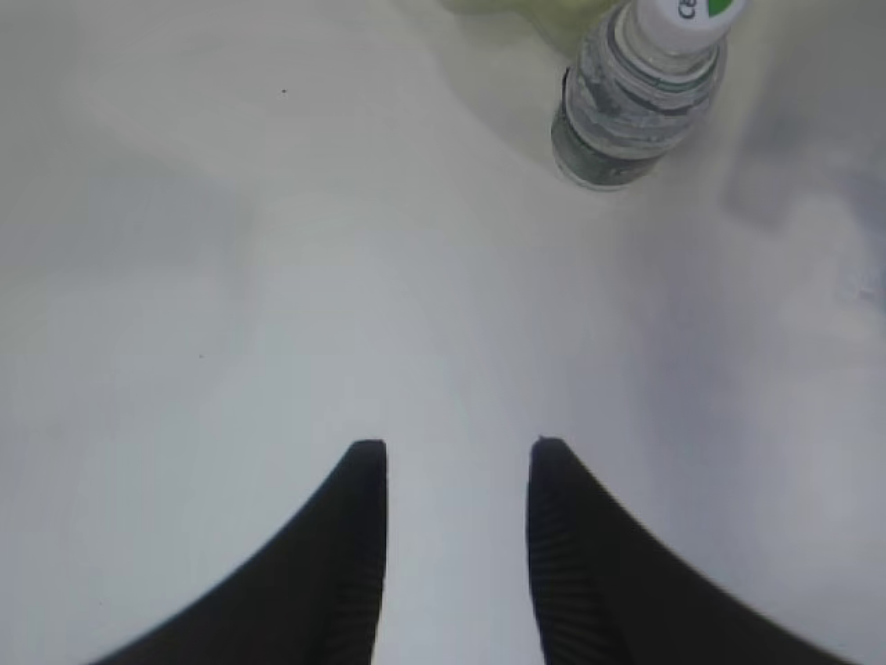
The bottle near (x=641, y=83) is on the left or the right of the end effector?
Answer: Right.
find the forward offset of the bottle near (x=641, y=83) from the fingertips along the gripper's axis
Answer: ~7 inches.
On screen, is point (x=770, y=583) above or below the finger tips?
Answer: Below.
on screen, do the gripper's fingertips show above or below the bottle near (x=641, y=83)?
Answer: Below.
